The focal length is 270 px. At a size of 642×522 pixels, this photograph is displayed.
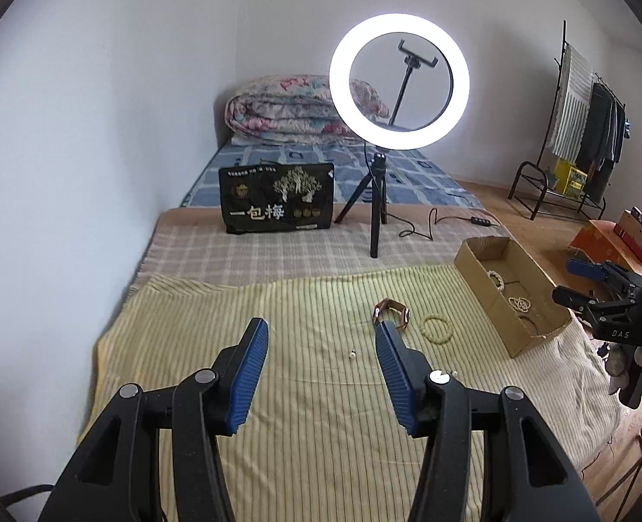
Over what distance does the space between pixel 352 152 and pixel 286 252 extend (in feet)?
2.520

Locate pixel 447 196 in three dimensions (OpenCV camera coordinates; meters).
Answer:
(0.442, -0.224, 0.836)

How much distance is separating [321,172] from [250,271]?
24.1 centimetres

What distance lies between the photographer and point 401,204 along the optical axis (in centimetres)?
70.8

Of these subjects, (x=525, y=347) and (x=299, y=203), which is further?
(x=299, y=203)

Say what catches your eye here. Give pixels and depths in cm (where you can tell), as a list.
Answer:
- clothes rack [586,128]
- box [483,262]
- watch [394,312]: 42.0 cm
- green bracelet [437,330]
- folded quilt [284,110]: 102.0 cm

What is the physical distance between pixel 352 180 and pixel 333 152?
297mm

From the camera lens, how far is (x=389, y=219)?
643 millimetres

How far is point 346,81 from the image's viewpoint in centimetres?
36.0

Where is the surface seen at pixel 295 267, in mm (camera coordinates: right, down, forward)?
(-46, 11, 485)

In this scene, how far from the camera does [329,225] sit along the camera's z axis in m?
0.586

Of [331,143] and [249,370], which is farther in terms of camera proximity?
[331,143]

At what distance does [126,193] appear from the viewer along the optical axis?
0.397m

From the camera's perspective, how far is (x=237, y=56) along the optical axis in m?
1.159

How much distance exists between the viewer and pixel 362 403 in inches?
11.77

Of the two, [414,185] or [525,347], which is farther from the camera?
[414,185]

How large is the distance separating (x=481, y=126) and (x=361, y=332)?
2.013 meters

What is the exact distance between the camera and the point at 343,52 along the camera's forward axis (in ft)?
1.047
